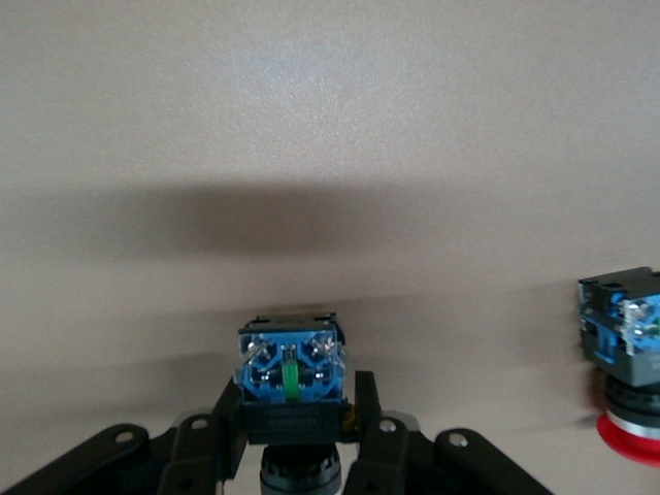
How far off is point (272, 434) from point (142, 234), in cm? approx 9.3 cm
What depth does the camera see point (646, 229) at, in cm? It's about 17.5 cm away.
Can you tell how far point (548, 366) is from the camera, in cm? Around 18.7 cm.
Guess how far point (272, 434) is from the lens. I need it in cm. I'd say 13.0 cm.
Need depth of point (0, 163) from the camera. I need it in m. Roughly 0.150 m from the viewpoint.
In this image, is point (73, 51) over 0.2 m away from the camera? No
